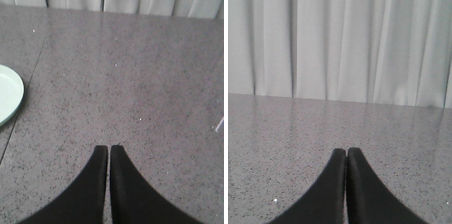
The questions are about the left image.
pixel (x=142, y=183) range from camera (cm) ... 8
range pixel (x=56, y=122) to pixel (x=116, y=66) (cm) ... 20
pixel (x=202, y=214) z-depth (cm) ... 32
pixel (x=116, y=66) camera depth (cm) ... 52
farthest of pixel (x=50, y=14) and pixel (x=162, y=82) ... pixel (x=50, y=14)
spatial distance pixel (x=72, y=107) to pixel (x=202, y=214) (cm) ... 27
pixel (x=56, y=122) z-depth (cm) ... 40
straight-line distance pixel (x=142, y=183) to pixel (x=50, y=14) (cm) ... 70
